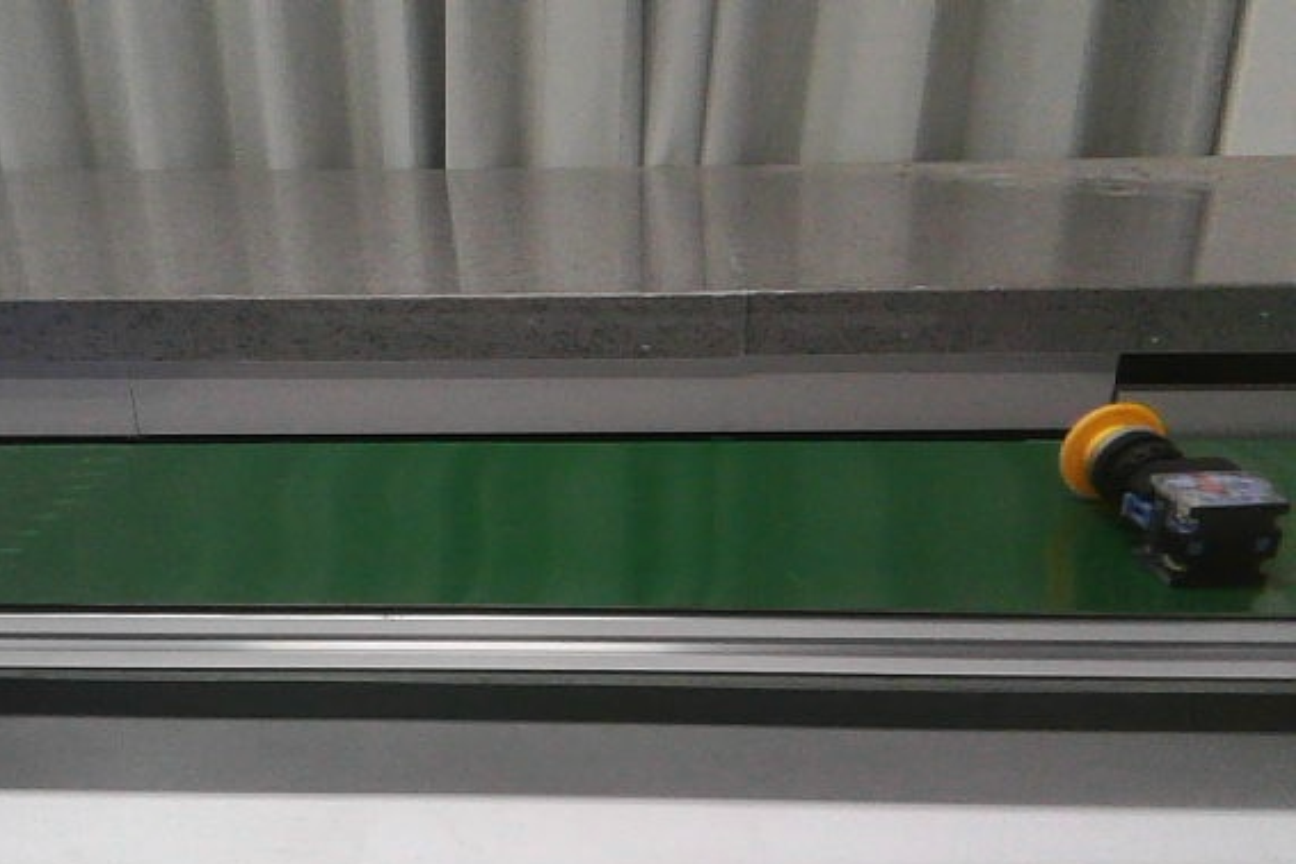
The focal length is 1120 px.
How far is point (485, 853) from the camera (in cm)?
35.3
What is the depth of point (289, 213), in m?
1.264
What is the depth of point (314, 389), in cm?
69.0
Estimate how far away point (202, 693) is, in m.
0.439
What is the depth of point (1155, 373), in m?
0.693
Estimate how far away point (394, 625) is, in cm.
36.5
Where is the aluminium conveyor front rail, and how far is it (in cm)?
(206, 645), 36.9 cm
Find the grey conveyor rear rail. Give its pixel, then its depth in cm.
(1144, 394), 67.1 cm
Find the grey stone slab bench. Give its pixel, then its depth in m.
(1192, 250), 1.210 m
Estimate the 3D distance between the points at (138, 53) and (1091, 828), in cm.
122.5
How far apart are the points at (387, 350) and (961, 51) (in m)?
0.886
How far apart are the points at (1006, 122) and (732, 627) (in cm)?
109.3
